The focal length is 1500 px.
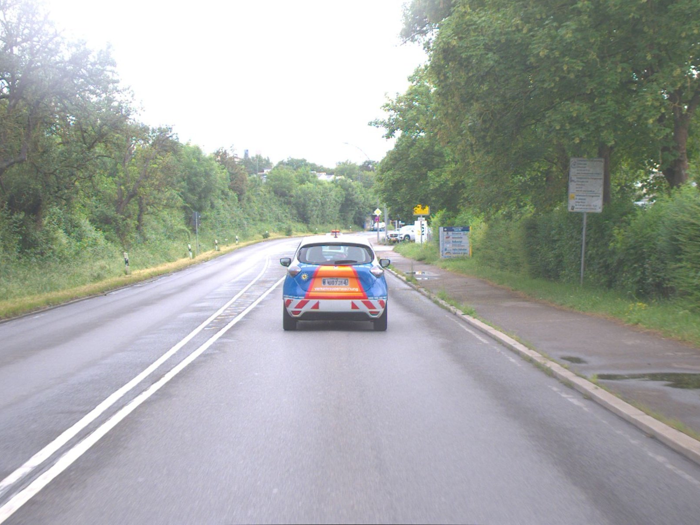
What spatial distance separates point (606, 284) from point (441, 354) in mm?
13791

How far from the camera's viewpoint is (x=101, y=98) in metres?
46.5

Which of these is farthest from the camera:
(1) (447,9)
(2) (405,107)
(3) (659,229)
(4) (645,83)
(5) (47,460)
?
(2) (405,107)

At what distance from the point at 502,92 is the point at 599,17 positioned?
2.91 metres

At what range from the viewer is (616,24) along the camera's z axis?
33.1 metres

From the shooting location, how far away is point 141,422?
1149 cm

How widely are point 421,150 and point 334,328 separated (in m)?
50.8

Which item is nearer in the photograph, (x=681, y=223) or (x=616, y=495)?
(x=616, y=495)

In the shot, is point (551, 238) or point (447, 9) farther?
point (551, 238)

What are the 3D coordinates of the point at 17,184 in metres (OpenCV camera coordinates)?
(-11.79, -2.75, 53.11)

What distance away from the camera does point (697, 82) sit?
3221 cm

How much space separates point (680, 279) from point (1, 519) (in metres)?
22.0

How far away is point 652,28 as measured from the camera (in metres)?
32.7

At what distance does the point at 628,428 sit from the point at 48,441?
439 centimetres

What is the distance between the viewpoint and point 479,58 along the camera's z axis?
30361 mm

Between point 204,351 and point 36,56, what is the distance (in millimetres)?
31185

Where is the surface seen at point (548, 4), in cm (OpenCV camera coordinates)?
(406, -523, 3056)

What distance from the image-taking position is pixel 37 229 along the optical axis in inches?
2151

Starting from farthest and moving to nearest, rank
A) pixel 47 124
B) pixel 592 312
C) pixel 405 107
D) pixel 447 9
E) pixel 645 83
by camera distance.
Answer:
1. pixel 405 107
2. pixel 47 124
3. pixel 447 9
4. pixel 645 83
5. pixel 592 312

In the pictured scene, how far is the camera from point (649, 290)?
96.3 ft

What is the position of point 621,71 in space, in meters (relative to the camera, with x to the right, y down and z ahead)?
(5.33, -3.74, 29.45)

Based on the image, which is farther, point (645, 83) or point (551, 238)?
point (551, 238)

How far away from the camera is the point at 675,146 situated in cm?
3205
